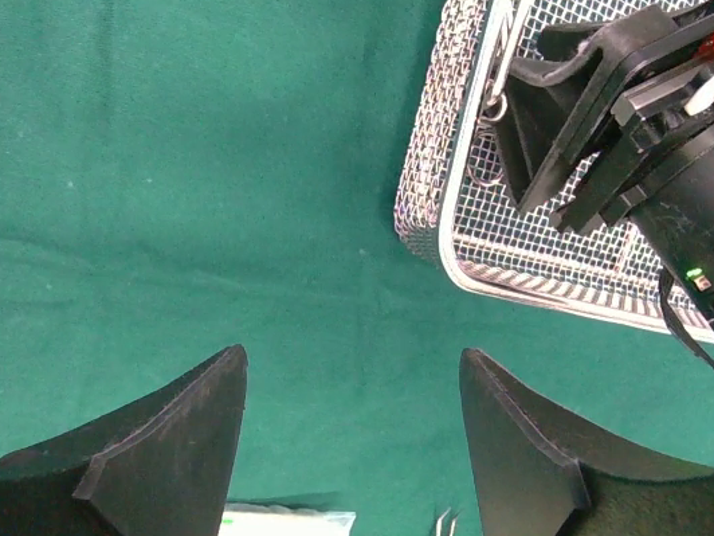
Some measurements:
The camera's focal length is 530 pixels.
What depth would a depth sensor at the camera report for the point at [134, 280]? I need it in meters. No need to be exact. Just the number.
=> 0.24
Is it the case that the point at [628, 396] lies farther from the camera than the point at [2, 59]? Answer yes or no.
=> Yes
How far back from the lens is the point at [644, 34]? I need it in meters. No need to be exact. Just the number.
=> 0.15
